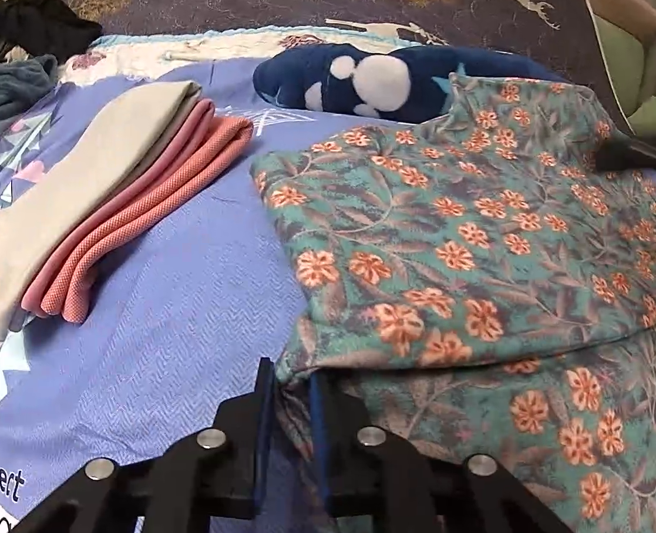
Question: Assess if the blue bedspread at (154, 342) is at a larger distance from the camera than pixel (512, 428).
Answer: Yep

Question: Estimate depth: pixel (62, 133). Answer in cm.
Answer: Approximately 47.0 cm

Question: Compute the norm of the vector from pixel (451, 424) to the blue bedspread at (154, 342). Answer in cm.
Answer: Approximately 12.6 cm

Question: I want to know how far pixel (362, 56) is from the camera. Answer in cm.
Answer: Approximately 34.3 cm

